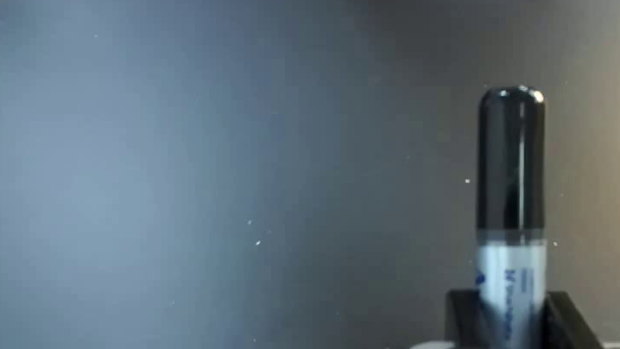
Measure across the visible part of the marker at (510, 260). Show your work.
True size ≈ 1.7 cm
Edge pixels: (477, 260), (546, 260)
Apparent size = 546 − 477 = 69 px
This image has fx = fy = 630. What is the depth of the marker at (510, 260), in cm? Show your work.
Depth = focal length × true size / apparent size = 630 × 1.7 / 69 = 15.5 cm
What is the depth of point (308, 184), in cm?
34.0
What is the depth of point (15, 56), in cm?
35.2
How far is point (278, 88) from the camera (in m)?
0.369
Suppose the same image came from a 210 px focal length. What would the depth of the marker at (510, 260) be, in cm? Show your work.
Depth = focal length × true size / apparent size = 210 × 1.7 / 69 = 5.2 cm
